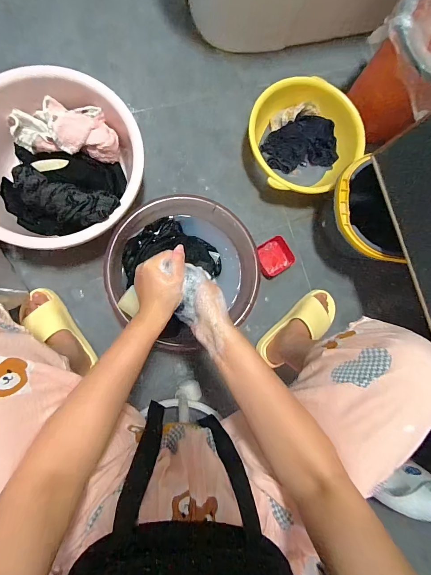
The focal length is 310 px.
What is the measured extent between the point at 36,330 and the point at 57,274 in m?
0.154

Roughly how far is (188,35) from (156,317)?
0.800m

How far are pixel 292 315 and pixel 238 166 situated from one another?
41.5 centimetres

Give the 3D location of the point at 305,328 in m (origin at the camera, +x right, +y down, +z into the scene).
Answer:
(0.213, 0.095, 0.758)

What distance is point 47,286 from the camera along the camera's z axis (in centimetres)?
74.5

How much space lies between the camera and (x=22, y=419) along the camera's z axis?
35.0 cm

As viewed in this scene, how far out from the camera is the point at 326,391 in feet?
1.360

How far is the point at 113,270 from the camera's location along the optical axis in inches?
26.25

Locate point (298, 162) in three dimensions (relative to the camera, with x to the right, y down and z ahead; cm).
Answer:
(22.5, -34.2, 84.4)

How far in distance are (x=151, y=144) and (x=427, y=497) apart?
99.7 cm

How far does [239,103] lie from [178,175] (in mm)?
252

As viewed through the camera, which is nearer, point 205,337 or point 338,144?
point 205,337

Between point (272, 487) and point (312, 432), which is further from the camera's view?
point (272, 487)

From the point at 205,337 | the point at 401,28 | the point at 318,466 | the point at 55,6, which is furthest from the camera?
the point at 55,6

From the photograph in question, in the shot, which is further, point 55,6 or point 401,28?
point 55,6

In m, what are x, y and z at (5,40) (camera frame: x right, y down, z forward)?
(-0.544, -0.640, 0.760)

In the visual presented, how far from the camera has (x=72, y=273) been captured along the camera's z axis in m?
0.763

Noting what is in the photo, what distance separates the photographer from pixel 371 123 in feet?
2.544

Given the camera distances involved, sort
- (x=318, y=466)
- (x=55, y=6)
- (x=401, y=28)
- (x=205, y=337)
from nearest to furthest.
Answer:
1. (x=318, y=466)
2. (x=205, y=337)
3. (x=401, y=28)
4. (x=55, y=6)

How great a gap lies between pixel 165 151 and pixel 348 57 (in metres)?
0.547

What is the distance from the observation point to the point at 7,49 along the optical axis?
762mm

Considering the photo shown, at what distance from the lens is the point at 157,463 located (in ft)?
1.507

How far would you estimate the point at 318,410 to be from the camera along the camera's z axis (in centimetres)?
42.0
